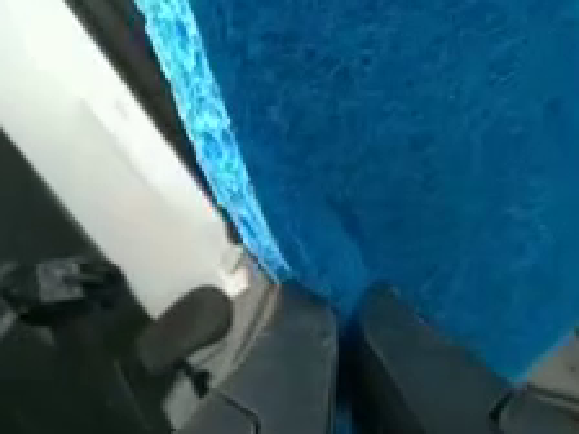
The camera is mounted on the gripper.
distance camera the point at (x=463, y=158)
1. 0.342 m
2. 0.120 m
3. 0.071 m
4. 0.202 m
2
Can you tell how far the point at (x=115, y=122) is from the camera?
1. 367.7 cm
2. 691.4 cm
1
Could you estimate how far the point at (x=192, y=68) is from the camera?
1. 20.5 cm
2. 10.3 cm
2
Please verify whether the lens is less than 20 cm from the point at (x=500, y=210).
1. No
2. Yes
2
